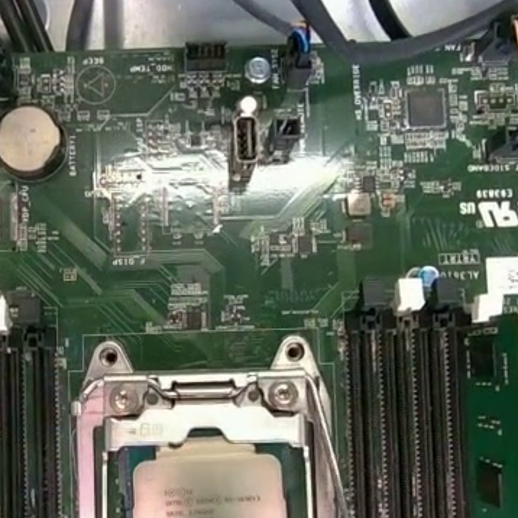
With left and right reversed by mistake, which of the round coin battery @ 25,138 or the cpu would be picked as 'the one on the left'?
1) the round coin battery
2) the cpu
2

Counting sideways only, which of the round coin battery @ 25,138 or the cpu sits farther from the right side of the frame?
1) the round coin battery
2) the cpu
1

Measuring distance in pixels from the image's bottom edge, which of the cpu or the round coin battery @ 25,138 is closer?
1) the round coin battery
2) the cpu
2

